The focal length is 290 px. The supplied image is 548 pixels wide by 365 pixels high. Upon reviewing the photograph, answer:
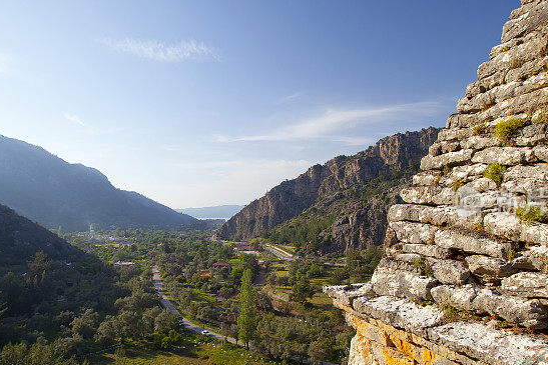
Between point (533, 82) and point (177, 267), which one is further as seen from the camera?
point (177, 267)

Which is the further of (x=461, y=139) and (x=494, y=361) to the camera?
(x=461, y=139)

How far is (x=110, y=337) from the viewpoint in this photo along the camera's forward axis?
34.9 metres

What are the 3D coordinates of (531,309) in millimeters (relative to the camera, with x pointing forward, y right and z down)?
(2499, 2312, 1152)

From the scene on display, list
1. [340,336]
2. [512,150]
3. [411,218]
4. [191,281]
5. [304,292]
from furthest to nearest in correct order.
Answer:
[191,281], [304,292], [340,336], [411,218], [512,150]

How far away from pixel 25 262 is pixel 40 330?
1132 inches

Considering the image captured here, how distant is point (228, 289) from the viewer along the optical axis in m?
55.9

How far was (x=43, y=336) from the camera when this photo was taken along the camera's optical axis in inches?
1294

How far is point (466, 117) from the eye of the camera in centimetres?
459

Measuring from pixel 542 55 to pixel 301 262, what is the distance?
69289 millimetres

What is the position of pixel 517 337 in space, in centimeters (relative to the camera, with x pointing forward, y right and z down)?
(242, 213, 137)

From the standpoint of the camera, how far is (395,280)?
12.2 feet

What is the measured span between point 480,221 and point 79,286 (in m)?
64.8

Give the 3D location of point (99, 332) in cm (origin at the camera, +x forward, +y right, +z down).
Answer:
(3487, -2142, 1875)

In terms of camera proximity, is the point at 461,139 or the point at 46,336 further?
the point at 46,336

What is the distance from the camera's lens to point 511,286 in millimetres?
2789

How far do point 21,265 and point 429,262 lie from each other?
72.5 metres

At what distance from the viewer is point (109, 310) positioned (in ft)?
144

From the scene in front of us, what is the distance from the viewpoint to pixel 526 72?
409 centimetres

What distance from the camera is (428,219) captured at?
13.2ft

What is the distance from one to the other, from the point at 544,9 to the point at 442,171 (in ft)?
8.68

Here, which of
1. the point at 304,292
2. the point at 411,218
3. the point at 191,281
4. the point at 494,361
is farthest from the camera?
the point at 191,281

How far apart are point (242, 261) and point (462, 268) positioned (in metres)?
74.9
